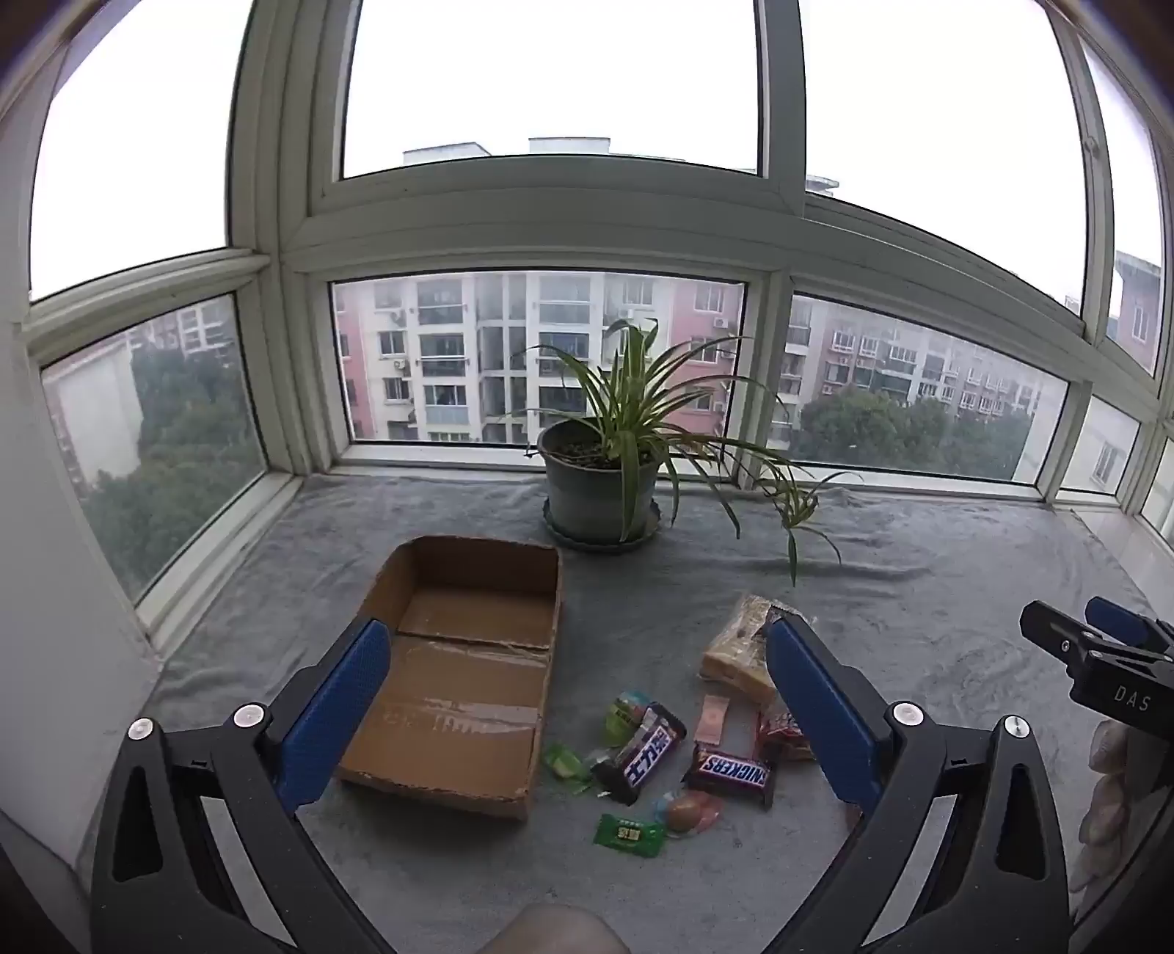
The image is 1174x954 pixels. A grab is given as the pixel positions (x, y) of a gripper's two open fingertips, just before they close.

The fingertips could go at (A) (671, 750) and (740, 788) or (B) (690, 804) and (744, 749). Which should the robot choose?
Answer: B

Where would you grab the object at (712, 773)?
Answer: [[722, 804], [737, 751]]

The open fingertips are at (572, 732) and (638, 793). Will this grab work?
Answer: No

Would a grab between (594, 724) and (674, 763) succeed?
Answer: Yes

